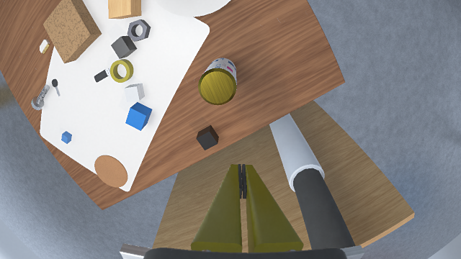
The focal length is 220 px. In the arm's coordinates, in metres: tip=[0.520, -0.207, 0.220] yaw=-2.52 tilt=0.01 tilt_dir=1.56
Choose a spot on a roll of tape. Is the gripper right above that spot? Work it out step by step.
Roll of tape: pixel (116, 73)
Spot straight below the gripper: (237, 81)
Gap right in the picture ≈ -0.252 m
Gap up in the picture ≈ 0.018 m
Picture right, in the arm's axes = (cos(yaw), sin(yaw)) = (cos(-2.52), sin(-2.52)) = (-0.813, -0.582)
Picture up, in the arm's axes = (-sin(yaw), cos(yaw)) = (0.582, -0.813)
Move = gap right × picture right + gap up × picture up = -0.252 × (-0.813, -0.582) + 0.018 × (0.582, -0.813) = (0.215, 0.132) m
New position = tip + move = (0.520, -0.207) + (0.215, 0.132) = (0.735, -0.075) m
Distance to move = √(0.215² + 0.132²) = 0.252 m
Lined up (within 0.02 m)? 0.252 ≥ 0.02, so no
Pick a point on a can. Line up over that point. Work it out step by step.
Can: pixel (218, 82)
Spot straight below the gripper: (237, 81)
Gap right in the picture ≈ -0.027 m
Gap up in the picture ≈ 0.027 m
Picture right, in the arm's axes = (cos(yaw), sin(yaw)) = (cos(-2.52), sin(-2.52)) = (-0.813, -0.582)
Picture up, in the arm's axes = (-sin(yaw), cos(yaw)) = (0.582, -0.813)
Move = gap right × picture right + gap up × picture up = -0.027 × (-0.813, -0.582) + 0.027 × (0.582, -0.813) = (0.038, -0.006) m
New position = tip + move = (0.520, -0.207) + (0.038, -0.006) = (0.558, -0.213) m
Distance to move = √(0.038² + (-0.006)²) = 0.038 m
Lined up to begin with (within 0.02 m)? 0.038 ≥ 0.02, so no
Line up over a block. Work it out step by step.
Block: pixel (207, 137)
Spot straight below the gripper: (237, 81)
Gap right in the picture ≈ -0.054 m
Gap up in the picture ≈ -0.109 m
Picture right, in the arm's axes = (cos(yaw), sin(yaw)) = (cos(-2.52), sin(-2.52)) = (-0.813, -0.582)
Picture up, in the arm's axes = (-sin(yaw), cos(yaw)) = (0.582, -0.813)
Move = gap right × picture right + gap up × picture up = -0.054 × (-0.813, -0.582) + (-0.109) × (0.582, -0.813) = (-0.020, 0.120) m
New position = tip + move = (0.520, -0.207) + (-0.020, 0.120) = (0.500, -0.087) m
Distance to move = √((-0.020)² + 0.120²) = 0.122 m
Lined up to begin with (within 0.02 m)? 0.122 ≥ 0.02, so no
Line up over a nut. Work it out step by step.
Nut: pixel (133, 27)
Spot straight below the gripper: (237, 81)
Gap right in the picture ≈ -0.204 m
Gap up in the picture ≈ 0.110 m
Picture right, in the arm's axes = (cos(yaw), sin(yaw)) = (cos(-2.52), sin(-2.52)) = (-0.813, -0.582)
Picture up, in the arm's axes = (-sin(yaw), cos(yaw)) = (0.582, -0.813)
Move = gap right × picture right + gap up × picture up = -0.204 × (-0.813, -0.582) + 0.110 × (0.582, -0.813) = (0.230, 0.029) m
New position = tip + move = (0.520, -0.207) + (0.230, 0.029) = (0.750, -0.178) m
Distance to move = √(0.230² + 0.029²) = 0.232 m
Lined up to begin with (within 0.02 m)? 0.232 ≥ 0.02, so no
